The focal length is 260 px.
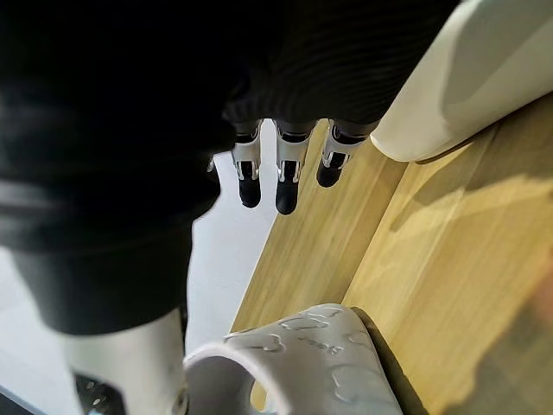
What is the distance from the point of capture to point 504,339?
7.0cm

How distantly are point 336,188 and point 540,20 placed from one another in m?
0.150

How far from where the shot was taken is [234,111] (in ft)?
0.199

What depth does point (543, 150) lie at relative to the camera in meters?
0.086

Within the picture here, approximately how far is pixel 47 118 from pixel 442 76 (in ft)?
0.451

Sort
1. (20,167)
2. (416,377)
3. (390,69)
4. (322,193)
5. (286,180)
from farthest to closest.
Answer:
(322,193) → (286,180) → (416,377) → (390,69) → (20,167)

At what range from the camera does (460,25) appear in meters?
0.095

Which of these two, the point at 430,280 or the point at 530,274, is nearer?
the point at 530,274

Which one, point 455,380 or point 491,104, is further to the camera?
point 491,104

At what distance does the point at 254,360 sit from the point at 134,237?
0.070m

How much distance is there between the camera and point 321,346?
0.123 m

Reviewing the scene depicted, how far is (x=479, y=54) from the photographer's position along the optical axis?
9.7cm

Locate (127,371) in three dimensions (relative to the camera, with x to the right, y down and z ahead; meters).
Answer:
(-0.035, 0.039, 0.064)

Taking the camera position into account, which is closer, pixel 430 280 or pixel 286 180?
pixel 430 280

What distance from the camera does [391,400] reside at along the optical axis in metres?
0.100

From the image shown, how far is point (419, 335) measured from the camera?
0.346 feet

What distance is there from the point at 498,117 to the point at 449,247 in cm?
6.2

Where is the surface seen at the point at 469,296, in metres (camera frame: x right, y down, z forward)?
(0.068, 0.027, 0.089)

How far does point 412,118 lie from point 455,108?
0.023 m

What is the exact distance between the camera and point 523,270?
0.242 feet

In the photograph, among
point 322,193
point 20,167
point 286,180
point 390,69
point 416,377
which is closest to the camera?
point 20,167

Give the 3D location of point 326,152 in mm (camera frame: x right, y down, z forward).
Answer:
(32, -36, 147)
